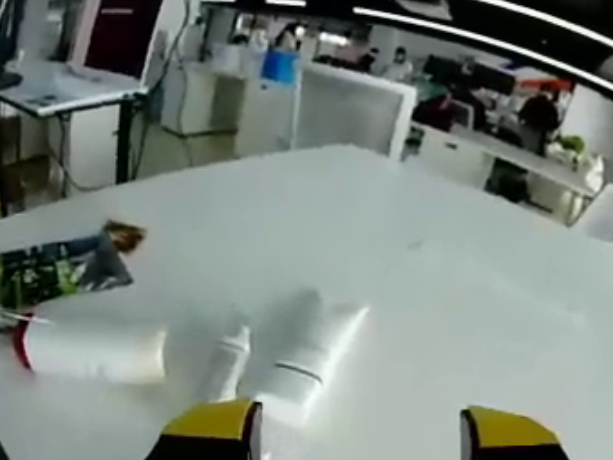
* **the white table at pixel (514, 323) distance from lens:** 17.1 inches
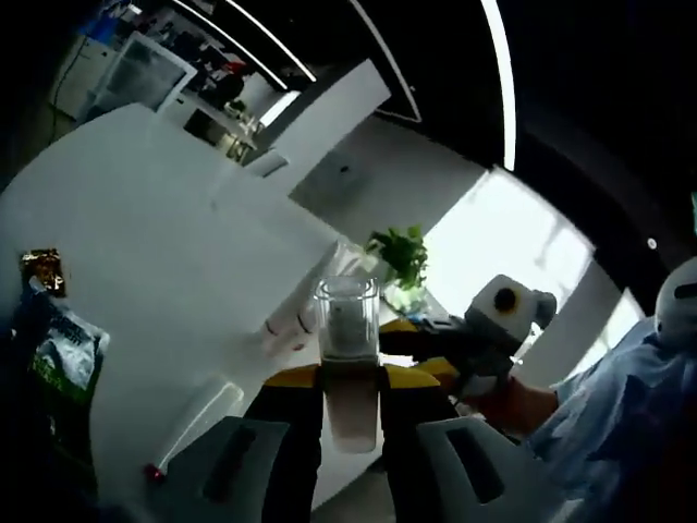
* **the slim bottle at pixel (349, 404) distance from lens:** 3.8 inches
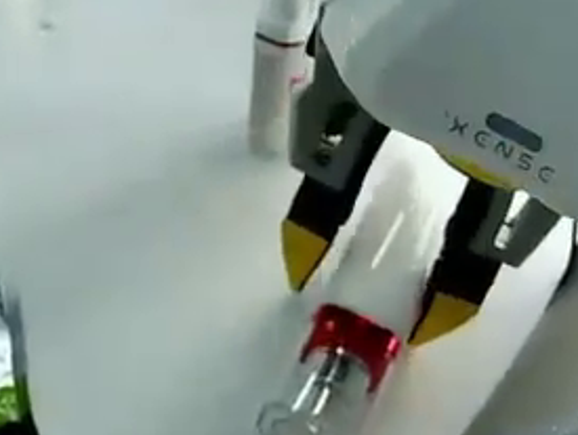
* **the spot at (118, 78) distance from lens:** 14.1 inches
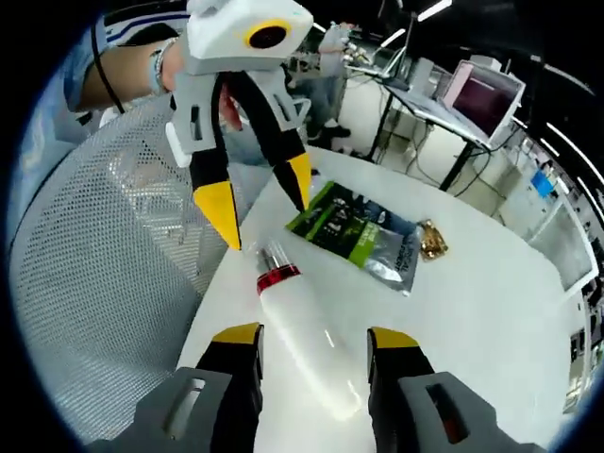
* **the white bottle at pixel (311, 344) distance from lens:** 4.9 inches
